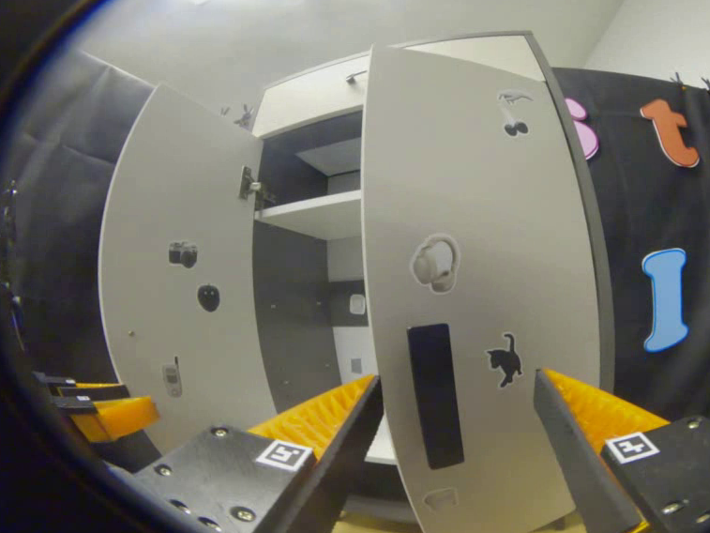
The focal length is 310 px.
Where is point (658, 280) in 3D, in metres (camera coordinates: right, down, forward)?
(0.752, 0.056, 0.470)

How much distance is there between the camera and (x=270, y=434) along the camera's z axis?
99 mm

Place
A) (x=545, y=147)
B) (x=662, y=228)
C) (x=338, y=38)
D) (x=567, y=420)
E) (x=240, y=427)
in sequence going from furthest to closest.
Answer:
(x=338, y=38) → (x=662, y=228) → (x=240, y=427) → (x=545, y=147) → (x=567, y=420)

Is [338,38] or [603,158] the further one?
[338,38]

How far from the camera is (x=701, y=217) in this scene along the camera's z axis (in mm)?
386

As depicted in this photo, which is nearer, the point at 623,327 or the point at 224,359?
the point at 224,359

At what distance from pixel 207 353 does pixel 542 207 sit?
1.467ft

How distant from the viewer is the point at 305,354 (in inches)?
22.62

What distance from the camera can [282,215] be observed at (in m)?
0.496

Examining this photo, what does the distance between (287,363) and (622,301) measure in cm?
78.8

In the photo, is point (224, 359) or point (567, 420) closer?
point (567, 420)

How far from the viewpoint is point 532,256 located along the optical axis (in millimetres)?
232

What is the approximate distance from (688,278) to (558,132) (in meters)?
0.685

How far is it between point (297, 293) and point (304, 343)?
112 millimetres

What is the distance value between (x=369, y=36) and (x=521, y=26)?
101.2 cm

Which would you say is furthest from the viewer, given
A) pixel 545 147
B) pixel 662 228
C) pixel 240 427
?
pixel 662 228

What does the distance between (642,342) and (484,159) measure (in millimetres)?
758

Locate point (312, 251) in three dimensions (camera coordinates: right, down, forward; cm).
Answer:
(-9.1, -3.4, 64.1)

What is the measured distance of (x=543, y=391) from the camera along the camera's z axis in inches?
4.50

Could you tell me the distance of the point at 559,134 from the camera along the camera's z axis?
0.850 feet

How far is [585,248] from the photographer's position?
0.245 meters

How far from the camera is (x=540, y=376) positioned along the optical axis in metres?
0.122

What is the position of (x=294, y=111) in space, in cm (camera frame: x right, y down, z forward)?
(-12.5, -29.3, 45.5)
